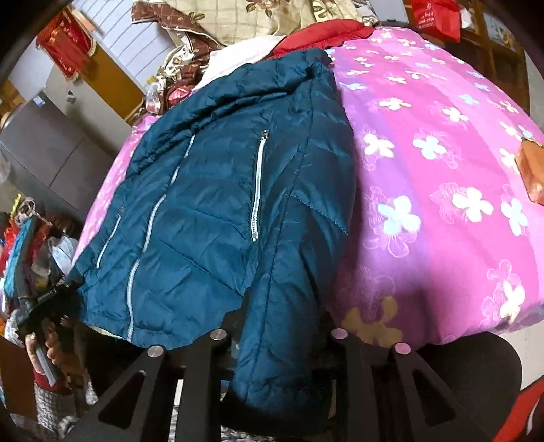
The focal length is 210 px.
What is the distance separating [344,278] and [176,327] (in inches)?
6.70

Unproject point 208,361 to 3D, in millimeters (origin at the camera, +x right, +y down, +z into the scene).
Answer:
(-23, 43, 62)

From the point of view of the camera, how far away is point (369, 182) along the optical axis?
0.671 ft

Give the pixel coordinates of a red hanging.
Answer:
(68, 51)

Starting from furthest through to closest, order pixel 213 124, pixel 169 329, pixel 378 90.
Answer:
1. pixel 213 124
2. pixel 378 90
3. pixel 169 329

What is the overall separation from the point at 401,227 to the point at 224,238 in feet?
0.572

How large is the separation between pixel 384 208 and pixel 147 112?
133.0 cm

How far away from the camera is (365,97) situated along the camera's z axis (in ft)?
0.826

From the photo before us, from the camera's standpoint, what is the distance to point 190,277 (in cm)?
20.1

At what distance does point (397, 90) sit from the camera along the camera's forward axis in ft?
0.769

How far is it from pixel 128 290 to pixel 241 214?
186 mm

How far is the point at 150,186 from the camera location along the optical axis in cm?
34.2

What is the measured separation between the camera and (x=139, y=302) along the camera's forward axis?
21.0 cm

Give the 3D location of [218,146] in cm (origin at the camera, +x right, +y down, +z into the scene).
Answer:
(-8.5, -14.4, 29.2)

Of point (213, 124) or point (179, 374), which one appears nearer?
point (179, 374)

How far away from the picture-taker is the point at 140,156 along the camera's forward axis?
0.407 meters

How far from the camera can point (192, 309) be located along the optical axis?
185 millimetres

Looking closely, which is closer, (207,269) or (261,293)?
(261,293)
